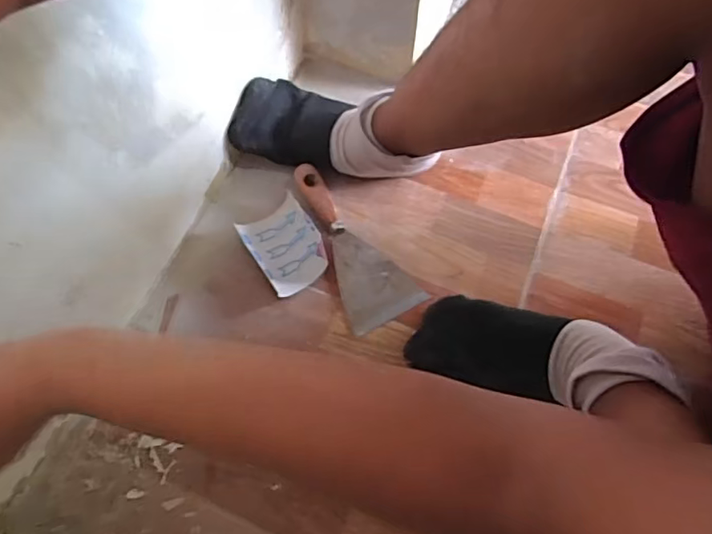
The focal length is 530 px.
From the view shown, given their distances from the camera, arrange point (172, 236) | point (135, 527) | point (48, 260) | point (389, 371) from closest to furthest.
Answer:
point (389, 371) → point (48, 260) → point (135, 527) → point (172, 236)

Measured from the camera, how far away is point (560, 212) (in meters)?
0.617

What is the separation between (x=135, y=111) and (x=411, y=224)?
31.3 centimetres

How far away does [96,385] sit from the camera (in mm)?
269

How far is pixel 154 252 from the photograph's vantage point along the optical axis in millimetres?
528

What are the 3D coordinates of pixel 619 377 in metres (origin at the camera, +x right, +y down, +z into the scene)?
(0.199, 0.083, 0.412)

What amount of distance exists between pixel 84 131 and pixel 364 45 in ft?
1.268

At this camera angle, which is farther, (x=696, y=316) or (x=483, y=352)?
(x=696, y=316)

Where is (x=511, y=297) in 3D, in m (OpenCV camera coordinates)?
(0.166, 0.033, 0.575)

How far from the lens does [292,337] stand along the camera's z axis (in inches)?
21.48

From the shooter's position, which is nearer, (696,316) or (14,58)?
(14,58)

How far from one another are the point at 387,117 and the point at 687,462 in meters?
0.375

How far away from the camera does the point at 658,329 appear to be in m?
0.553

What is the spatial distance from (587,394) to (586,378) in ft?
0.040

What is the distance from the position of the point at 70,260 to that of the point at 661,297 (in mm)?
571

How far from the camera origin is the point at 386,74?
68.8cm

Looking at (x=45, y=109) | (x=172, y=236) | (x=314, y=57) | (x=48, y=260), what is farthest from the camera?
(x=314, y=57)

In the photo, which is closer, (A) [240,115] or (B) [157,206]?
(B) [157,206]

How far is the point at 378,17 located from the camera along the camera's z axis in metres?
0.619

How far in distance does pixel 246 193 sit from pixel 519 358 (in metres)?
0.351

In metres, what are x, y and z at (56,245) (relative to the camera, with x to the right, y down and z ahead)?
(-0.231, -0.016, 0.402)

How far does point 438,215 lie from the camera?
615 millimetres

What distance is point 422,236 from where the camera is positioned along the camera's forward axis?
601mm
